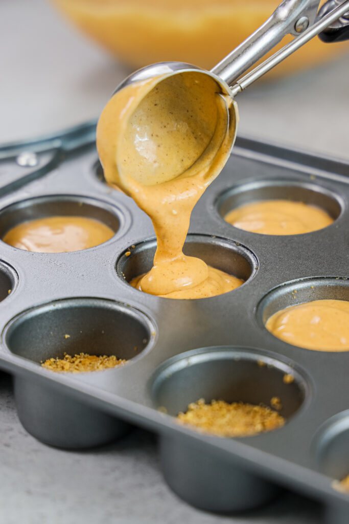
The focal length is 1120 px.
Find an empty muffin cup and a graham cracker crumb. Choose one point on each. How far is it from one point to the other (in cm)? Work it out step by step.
Empty muffin cup: at (228, 388), depth ≈ 38.6 cm
Graham cracker crumb: at (230, 418), depth ≈ 37.3 cm
Offset across the image ≈ 0.9 cm
Depth offset = 38.6 - 37.3 = 1.3 cm
Distance = √(offset across the image² + depth offset²) = √(0.9² + 1.3²) = 1.6 cm
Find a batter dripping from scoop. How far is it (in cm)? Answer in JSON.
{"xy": [170, 169], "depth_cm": 43.1}
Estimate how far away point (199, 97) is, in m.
0.424
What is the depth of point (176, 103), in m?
0.426
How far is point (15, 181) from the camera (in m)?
0.507
